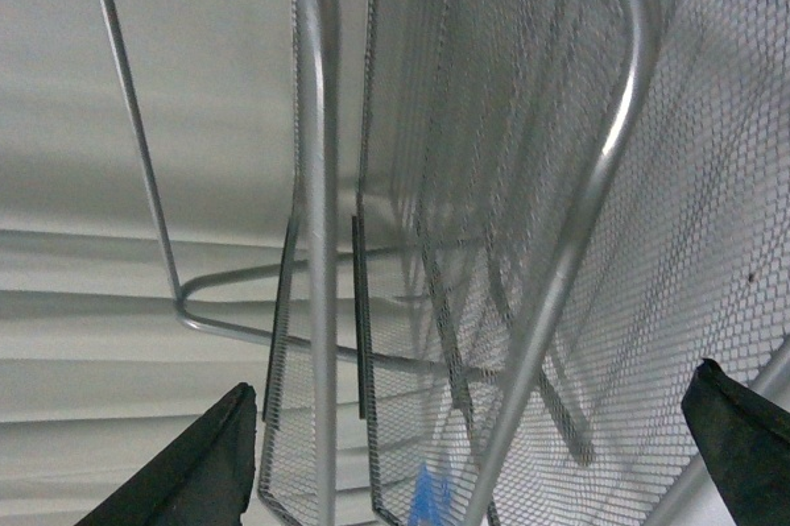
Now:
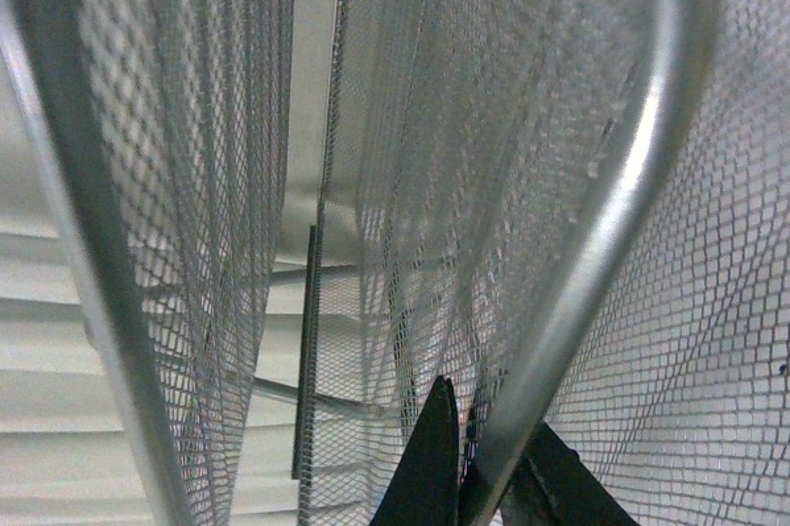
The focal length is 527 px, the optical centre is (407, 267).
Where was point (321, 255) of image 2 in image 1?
[364, 240]
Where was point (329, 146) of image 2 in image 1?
[366, 143]
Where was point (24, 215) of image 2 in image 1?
[106, 219]
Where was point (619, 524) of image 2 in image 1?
on the gripper
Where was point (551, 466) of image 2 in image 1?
on the gripper
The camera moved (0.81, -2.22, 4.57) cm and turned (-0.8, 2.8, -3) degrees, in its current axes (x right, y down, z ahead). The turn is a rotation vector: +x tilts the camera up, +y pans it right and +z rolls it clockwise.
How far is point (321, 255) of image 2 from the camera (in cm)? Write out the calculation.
Match in image 1: (364, 240)
Lens distortion: small
Without the rotation = (364, 240) rotated by (0.8, -2.8, 3) degrees = (340, 230)
Parallax in y = 230 - 255 = -25 px
Pixels from centre = 230 - 267 = -37 px
Depth = (focal length * move down - pixels from centre * move ahead) / parallax = (527 * (-2.22) - (-37) * 4.57) / (-25) = (-1169.94 - (-169.09)) / (-25) = -1000.85 / (-25) = 40.0 cm
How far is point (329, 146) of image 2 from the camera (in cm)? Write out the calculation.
Match in image 1: (366, 143)
Lens distortion: small
Without the rotation = (366, 143) rotated by (0.8, -2.8, 3) degrees = (347, 132)
Parallax in x = 347 - 329 = 18 px
Pixels from centre = 347 - 407 = -60 px
Depth = (focal length * move right - pixels from centre * move ahead) / parallax = (527 * 0.81 - (-60) * 4.57) / 18 = (426.87 - (-274.2)) / 18 = 701.07 / 18 = 38.9 cm
